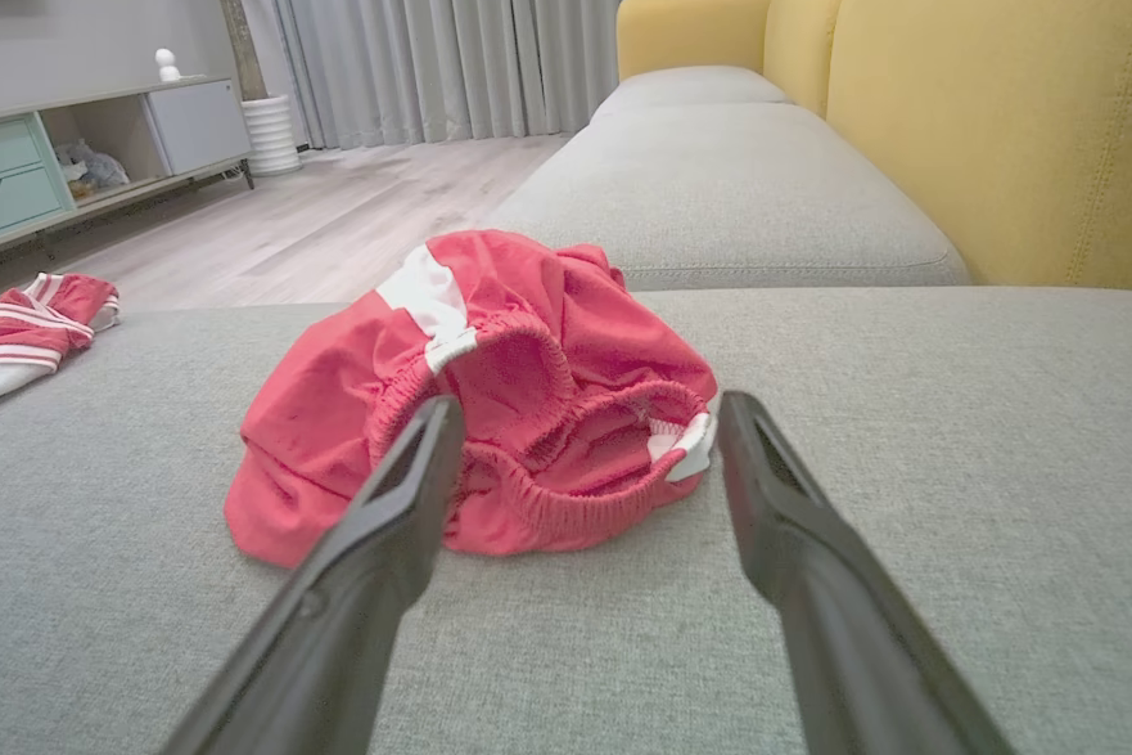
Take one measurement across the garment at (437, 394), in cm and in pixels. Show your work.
Actual size ≈ 18.8 cm
Edges: (251, 405), (715, 380)
Size in pixels = √((715 − 251)² + (405 − 380)²) = 465 px
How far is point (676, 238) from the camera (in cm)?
65.1
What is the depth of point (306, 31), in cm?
366.2
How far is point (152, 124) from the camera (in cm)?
240.9
